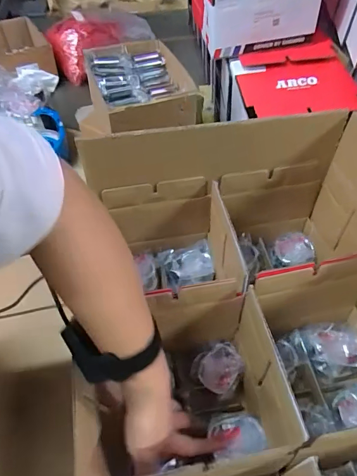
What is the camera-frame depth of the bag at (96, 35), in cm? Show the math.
Edge pixels: (61, 73), (146, 20)
True size across the line of sight ≈ 26.2 cm
Size in the image = √((146 - 61)² + (73 - 20)²) = 100 px
Focal length ≈ 380 px
Depth = focal length · true size / size in the image = 380 · 26.2 / 100 = 99.6 cm
